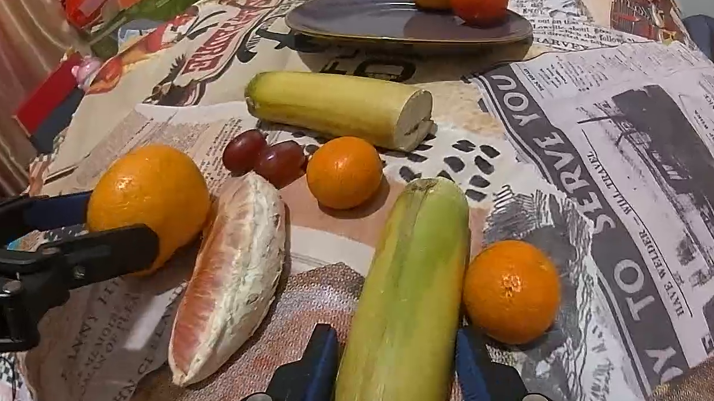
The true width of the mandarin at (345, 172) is 0.034 m.
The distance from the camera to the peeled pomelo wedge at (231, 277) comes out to 0.124 m.
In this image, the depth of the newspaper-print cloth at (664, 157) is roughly 0.159 m.
